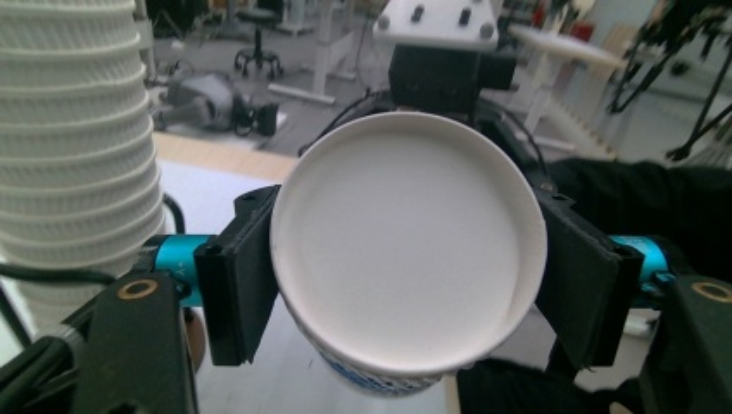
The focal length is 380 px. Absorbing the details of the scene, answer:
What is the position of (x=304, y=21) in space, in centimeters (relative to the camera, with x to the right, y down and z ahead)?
(-74.0, -223.3, 449.6)

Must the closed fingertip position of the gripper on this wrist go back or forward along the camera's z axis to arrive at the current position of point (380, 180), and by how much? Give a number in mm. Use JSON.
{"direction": "back", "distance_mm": 26}

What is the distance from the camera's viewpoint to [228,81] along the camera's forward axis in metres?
2.037

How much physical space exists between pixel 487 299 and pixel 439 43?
0.120m

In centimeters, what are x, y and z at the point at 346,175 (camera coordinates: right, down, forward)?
(-0.5, -0.7, 8.7)

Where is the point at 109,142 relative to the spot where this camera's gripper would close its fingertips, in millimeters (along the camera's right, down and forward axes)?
(-129, -37, 59)

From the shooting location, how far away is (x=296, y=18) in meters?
4.353

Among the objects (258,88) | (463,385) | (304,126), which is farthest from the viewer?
(258,88)

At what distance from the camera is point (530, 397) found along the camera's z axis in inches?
16.43

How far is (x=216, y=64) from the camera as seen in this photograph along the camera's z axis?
289.4 cm

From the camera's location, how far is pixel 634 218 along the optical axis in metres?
0.340

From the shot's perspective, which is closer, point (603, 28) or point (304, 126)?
point (304, 126)

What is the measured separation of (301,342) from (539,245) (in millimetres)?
282

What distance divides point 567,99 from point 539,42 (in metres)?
1.217

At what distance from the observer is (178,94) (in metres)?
1.912

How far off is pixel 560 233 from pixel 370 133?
0.049 m

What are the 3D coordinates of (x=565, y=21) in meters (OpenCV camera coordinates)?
(1.490, -1.387, 2.781)

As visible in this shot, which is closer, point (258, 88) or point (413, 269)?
point (413, 269)

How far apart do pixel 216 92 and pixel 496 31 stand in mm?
1987

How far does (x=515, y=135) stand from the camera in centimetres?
18.7

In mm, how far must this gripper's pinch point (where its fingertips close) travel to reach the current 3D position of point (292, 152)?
1975

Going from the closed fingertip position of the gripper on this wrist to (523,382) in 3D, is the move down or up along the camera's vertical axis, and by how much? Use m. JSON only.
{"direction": "down", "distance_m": 0.201}

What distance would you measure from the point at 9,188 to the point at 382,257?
0.177 meters

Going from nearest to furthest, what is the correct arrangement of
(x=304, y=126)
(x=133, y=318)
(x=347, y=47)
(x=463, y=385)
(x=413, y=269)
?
(x=133, y=318) → (x=413, y=269) → (x=463, y=385) → (x=304, y=126) → (x=347, y=47)

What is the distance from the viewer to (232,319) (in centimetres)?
7.2

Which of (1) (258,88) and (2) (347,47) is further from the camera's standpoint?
(2) (347,47)

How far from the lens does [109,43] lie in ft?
0.518
